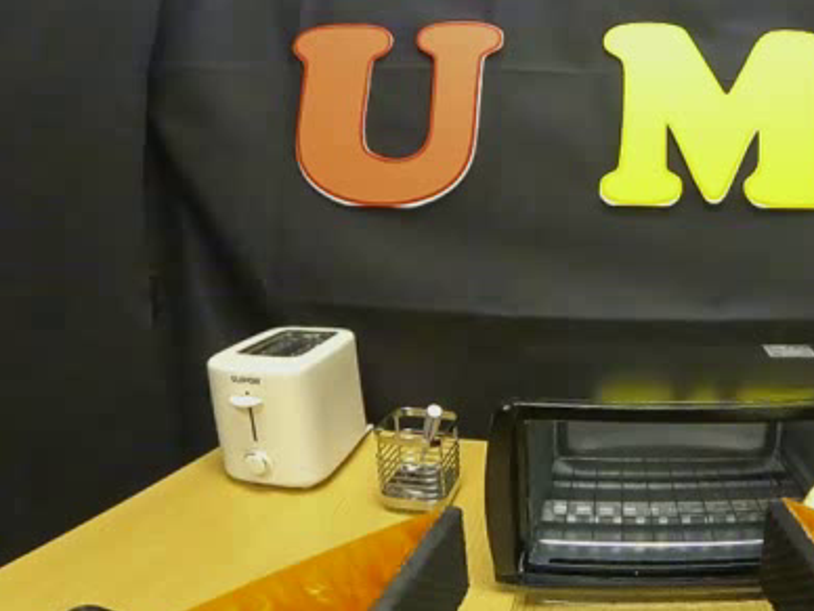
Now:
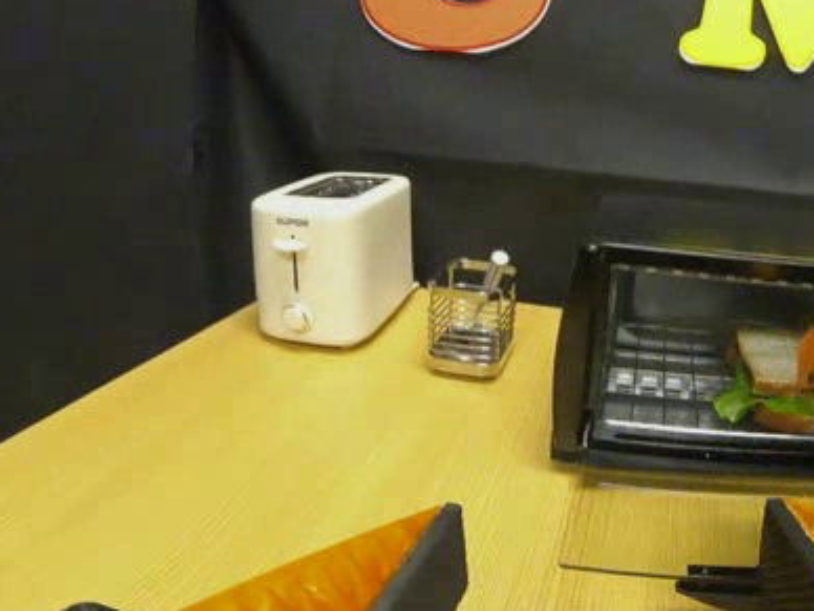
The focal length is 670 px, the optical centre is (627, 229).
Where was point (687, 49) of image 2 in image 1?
[606, 191]
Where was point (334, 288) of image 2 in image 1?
[290, 437]
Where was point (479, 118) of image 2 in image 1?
[415, 270]
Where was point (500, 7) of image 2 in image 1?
[427, 162]
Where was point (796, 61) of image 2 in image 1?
[712, 193]
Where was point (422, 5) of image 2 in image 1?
[355, 162]
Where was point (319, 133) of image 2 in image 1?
[269, 288]
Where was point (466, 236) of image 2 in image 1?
[410, 382]
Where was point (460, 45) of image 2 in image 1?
[393, 200]
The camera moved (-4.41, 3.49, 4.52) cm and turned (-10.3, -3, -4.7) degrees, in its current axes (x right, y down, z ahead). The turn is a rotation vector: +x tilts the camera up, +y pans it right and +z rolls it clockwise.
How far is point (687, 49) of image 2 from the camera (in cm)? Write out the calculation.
Match in image 1: (606, 191)
Lens distortion: too large to triangulate
Estimated depth ≈ 77.6 cm
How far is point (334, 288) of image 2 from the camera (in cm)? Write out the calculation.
Match in image 1: (290, 437)
Lens distortion: too large to triangulate
Estimated depth ≈ 54.8 cm
